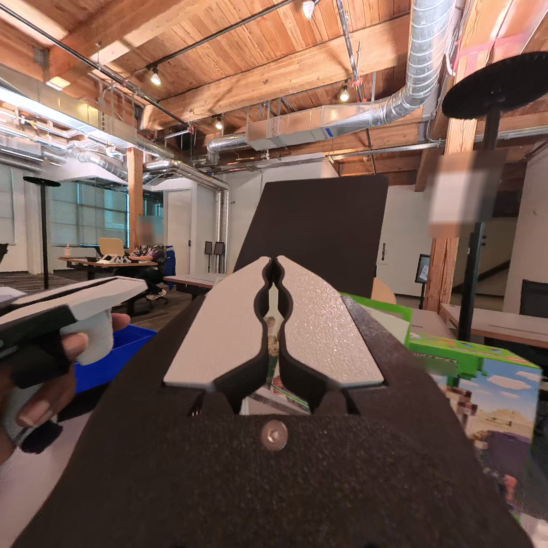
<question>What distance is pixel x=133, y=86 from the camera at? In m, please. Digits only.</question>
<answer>3.19</answer>
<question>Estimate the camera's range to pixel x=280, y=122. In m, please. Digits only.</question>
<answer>3.12</answer>
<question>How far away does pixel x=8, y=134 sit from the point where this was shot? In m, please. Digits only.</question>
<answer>4.04</answer>
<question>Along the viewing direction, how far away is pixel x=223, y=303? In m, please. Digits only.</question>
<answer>0.09</answer>
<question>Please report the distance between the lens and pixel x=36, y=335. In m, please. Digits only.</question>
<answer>0.15</answer>
